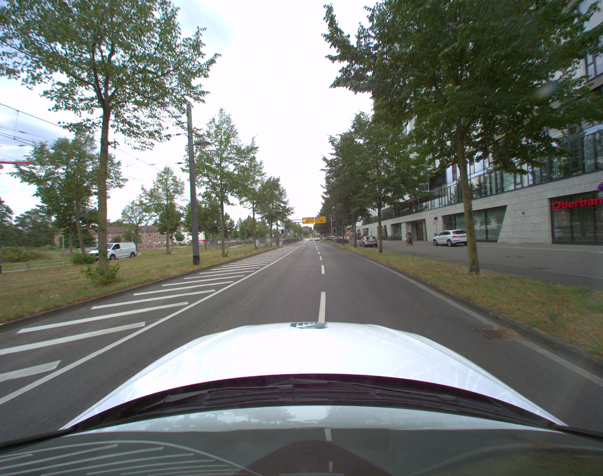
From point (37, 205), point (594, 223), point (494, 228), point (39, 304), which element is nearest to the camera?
point (39, 304)

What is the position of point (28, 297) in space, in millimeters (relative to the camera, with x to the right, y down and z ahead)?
(-7846, 1702, 6378)

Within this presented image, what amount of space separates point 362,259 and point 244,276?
27.7 feet

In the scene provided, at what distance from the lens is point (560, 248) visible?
14.2m

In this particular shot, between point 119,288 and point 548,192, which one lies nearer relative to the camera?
point 119,288

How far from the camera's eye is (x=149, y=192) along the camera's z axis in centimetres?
2754

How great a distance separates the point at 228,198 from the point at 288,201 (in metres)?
22.2

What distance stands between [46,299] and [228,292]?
14.5 feet

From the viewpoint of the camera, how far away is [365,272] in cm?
942

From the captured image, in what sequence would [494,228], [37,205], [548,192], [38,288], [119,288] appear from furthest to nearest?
[37,205], [494,228], [548,192], [38,288], [119,288]

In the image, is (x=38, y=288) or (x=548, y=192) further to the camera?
(x=548, y=192)

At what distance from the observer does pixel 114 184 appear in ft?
63.7

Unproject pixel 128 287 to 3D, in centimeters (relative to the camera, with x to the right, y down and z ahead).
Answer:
(-537, 151, 683)

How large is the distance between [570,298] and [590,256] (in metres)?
10.2

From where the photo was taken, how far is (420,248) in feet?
73.1

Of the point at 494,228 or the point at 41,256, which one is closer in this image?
the point at 494,228

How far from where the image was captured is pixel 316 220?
61672mm

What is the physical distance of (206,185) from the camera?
15249 mm

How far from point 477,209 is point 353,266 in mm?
21603

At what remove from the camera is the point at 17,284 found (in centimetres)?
865

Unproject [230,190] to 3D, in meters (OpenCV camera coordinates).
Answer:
(-5.14, -3.13, 15.41)

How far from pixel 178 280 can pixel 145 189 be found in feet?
82.0

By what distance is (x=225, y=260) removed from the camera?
577 inches
